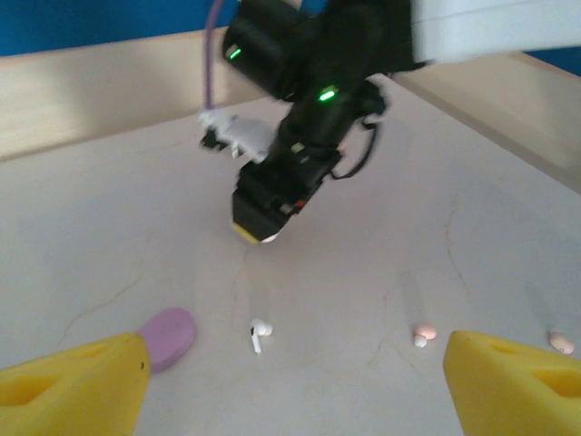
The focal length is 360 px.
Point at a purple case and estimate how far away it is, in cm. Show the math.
Location: (168, 338)
Opposite edges: (161, 311), (177, 359)
Size in pixels = sqrt((177 - 161)^2 + (359 - 311)^2) = 51 px
Real size ≈ 4.6 cm
Distance = focal length * real size / size in pixels = 360 * 4.6 / 51 = 32.5 cm
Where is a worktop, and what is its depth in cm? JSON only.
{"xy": [381, 263], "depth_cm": 43.0}
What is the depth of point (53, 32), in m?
0.446
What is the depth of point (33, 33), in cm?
43.5
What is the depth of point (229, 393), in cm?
31.4
